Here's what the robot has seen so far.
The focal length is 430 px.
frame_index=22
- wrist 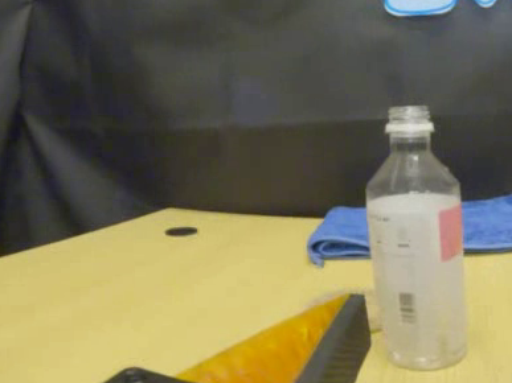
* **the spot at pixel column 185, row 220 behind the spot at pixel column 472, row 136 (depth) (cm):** 21.8
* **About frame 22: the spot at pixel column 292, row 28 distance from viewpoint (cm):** 69.1
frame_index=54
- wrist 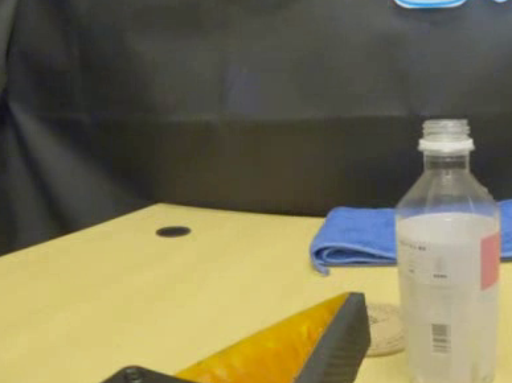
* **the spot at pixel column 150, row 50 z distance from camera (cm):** 76.9
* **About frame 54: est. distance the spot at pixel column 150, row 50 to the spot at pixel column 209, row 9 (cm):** 15.1
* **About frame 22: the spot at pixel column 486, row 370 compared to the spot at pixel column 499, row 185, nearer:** spot at pixel column 486, row 370
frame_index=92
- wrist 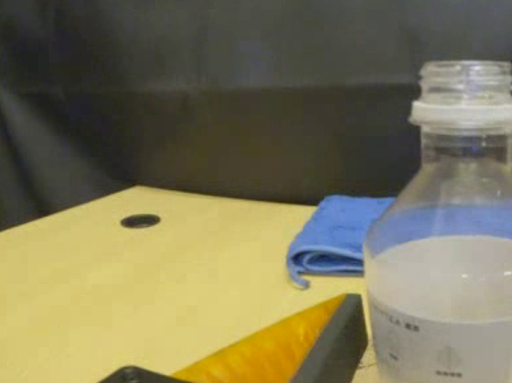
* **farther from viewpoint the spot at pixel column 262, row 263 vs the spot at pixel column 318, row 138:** spot at pixel column 318, row 138
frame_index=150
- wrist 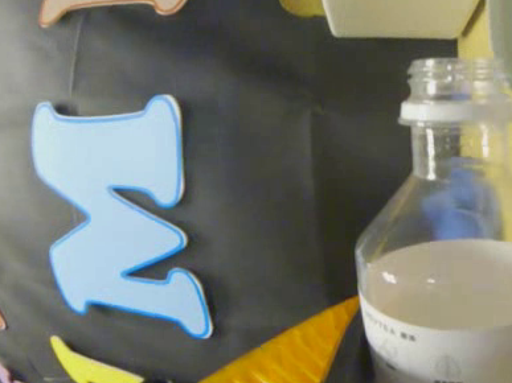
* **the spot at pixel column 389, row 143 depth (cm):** 51.3
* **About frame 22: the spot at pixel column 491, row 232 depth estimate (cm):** 47.6
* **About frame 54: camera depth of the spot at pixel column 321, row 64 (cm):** 64.1
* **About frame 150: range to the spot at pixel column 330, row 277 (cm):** 55.5
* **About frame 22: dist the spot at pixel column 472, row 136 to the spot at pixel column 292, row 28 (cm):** 38.0
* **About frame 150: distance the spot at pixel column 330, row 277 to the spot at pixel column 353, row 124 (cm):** 23.1
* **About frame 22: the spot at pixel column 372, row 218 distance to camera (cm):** 25.8
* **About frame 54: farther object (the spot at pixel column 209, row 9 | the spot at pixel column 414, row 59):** spot at pixel column 209, row 9
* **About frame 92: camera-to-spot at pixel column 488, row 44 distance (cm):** 42.0
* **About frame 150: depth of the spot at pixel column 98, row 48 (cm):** 62.1
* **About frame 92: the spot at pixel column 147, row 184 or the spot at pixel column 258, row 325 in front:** spot at pixel column 258, row 325
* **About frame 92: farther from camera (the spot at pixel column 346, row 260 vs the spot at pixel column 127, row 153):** spot at pixel column 127, row 153
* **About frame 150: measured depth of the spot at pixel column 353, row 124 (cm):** 52.2
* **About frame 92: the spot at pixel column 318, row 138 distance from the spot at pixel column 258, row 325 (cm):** 31.9
